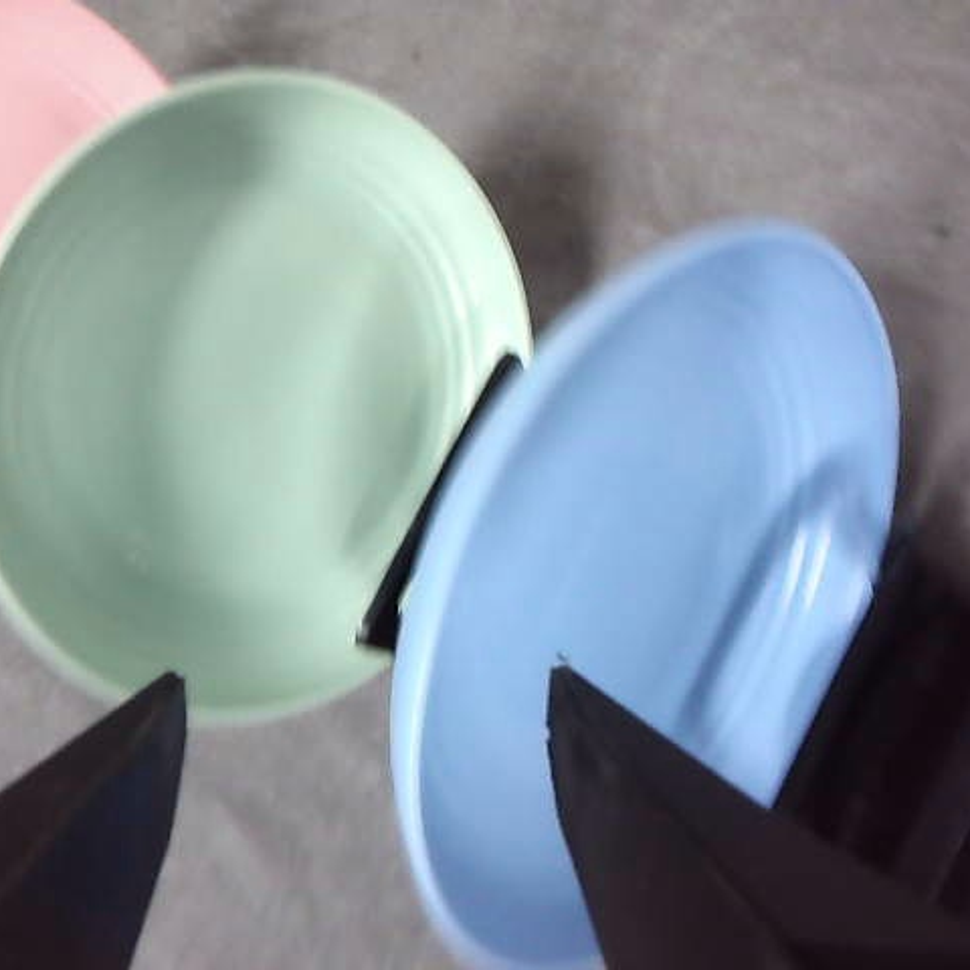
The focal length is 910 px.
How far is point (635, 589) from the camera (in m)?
0.259
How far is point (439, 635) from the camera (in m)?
0.199
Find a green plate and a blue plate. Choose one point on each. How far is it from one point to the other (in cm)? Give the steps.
Green plate: at (245, 318), depth: about 29.7 cm
Blue plate: at (665, 504), depth: about 25.5 cm
Gap across the image: about 13.7 cm
Depth gap = 29.7 - 25.5 = 4.2 cm
Straight-line distance = sqrt(gap across the image^2 + depth gap^2) = sqrt(13.7^2 + 4.2^2) = 14.3 cm
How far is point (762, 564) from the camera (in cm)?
28.5
